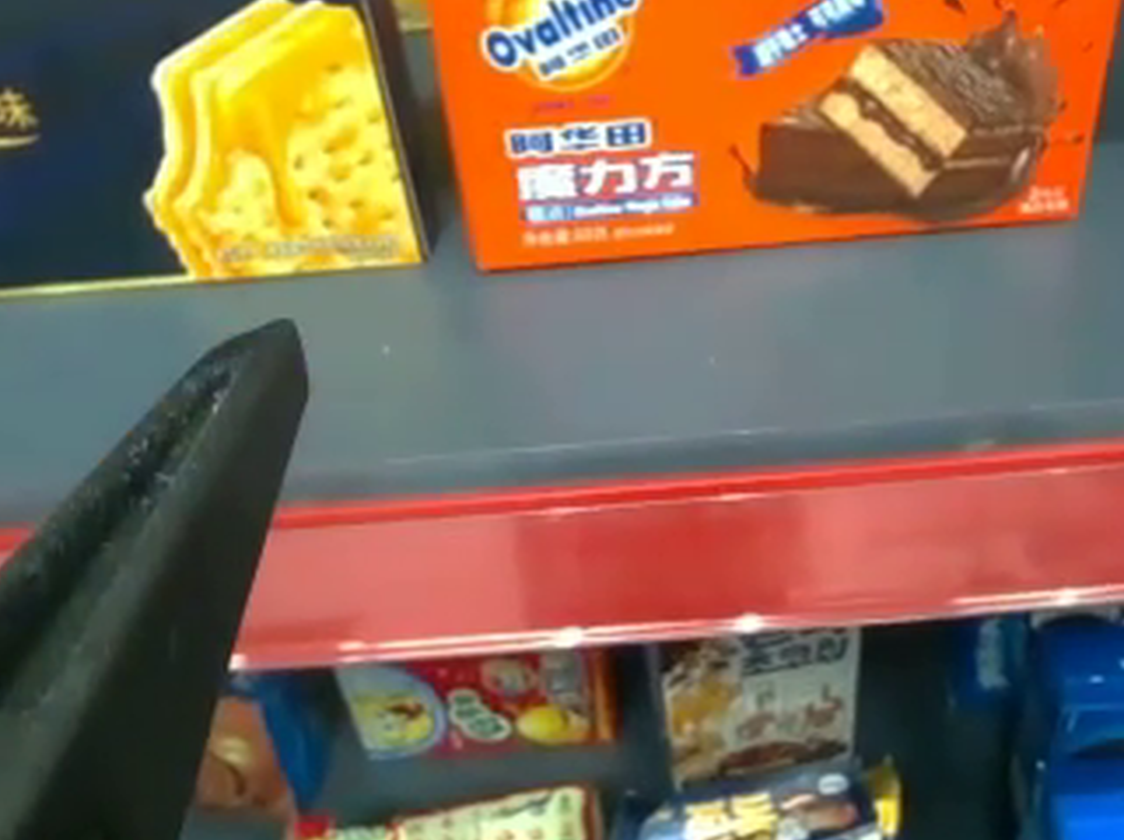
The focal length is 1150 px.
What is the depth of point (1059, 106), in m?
0.31
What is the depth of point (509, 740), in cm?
69.0
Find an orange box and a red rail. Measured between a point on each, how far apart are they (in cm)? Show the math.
Orange box: pixel (786, 43), depth: about 29.4 cm
Red rail: pixel (695, 544), depth: about 28.0 cm
Difference in the image plane: about 12.9 cm
Depth difference = 29.4 - 28.0 = 1.4 cm
Distance = sqrt(difference in the image plane^2 + depth difference^2) = sqrt(12.9^2 + 1.4^2) = 13.0 cm
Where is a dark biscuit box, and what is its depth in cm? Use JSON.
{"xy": [64, 85], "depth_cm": 29.4}
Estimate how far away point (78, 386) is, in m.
0.31
